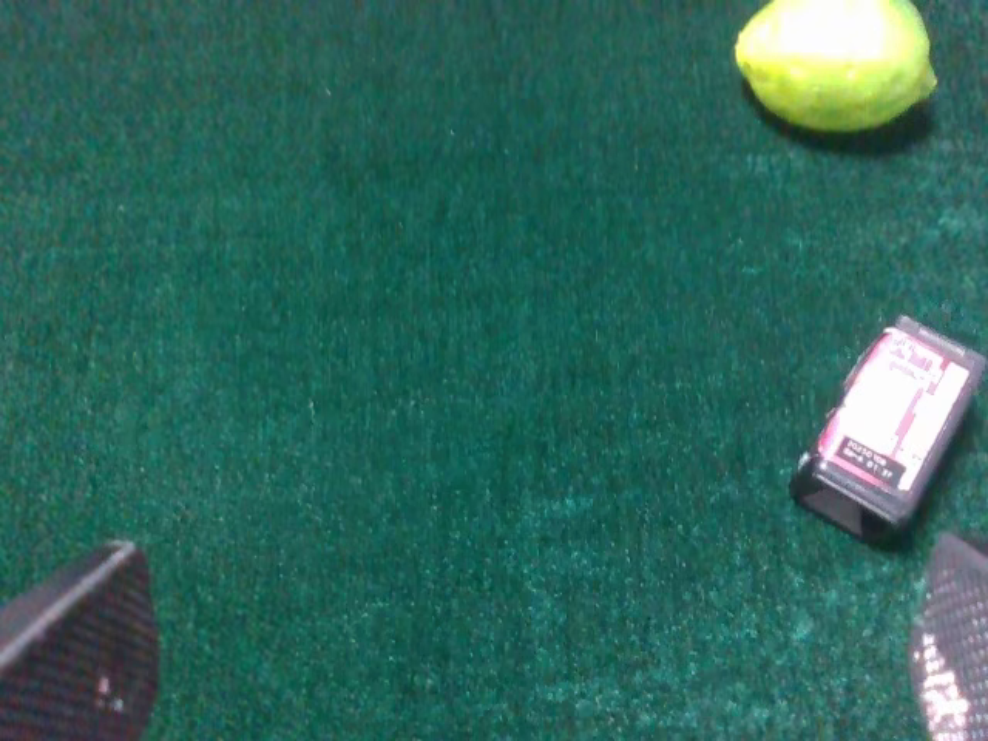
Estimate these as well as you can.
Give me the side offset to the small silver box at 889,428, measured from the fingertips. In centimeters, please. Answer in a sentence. Measured sideways from the fingers, the position of the small silver box at 889,428 is 14.6 cm to the right.
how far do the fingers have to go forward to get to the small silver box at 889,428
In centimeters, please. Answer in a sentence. Depth-wise, along the approach, the small silver box at 889,428 lies in front of the fingers by 22.1 cm.
